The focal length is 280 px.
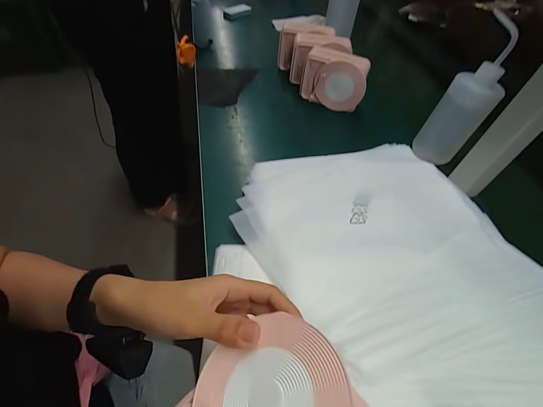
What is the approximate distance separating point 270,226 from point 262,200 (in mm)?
48

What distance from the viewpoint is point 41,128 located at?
1.68 meters

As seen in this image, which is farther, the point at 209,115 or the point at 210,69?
the point at 210,69

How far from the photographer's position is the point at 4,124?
1605 mm

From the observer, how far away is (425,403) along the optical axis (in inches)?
9.26

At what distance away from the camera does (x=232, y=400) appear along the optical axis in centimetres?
17.8

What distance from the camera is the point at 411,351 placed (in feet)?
0.87

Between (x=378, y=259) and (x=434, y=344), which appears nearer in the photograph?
(x=434, y=344)

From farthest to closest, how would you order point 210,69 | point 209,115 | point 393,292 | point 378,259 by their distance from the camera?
point 210,69 → point 209,115 → point 378,259 → point 393,292

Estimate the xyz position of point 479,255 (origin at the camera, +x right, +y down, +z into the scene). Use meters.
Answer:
(0.272, 0.068, 0.369)

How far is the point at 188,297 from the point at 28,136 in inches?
80.11

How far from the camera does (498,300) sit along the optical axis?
313 mm

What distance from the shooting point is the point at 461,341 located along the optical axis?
27.4cm

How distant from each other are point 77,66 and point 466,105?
1987 mm

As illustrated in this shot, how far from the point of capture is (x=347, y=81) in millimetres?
544

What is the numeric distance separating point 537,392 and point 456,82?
0.41 meters

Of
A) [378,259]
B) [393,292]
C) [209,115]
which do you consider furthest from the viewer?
[209,115]

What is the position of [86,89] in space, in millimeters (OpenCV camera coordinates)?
(-1102, -677, 1674)

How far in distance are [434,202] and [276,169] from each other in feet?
0.81

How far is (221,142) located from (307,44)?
0.925 feet

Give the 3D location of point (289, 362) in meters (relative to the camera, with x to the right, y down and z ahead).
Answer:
(0.012, 0.102, 0.182)

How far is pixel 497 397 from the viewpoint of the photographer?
0.765 ft

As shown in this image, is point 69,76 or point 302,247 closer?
point 302,247
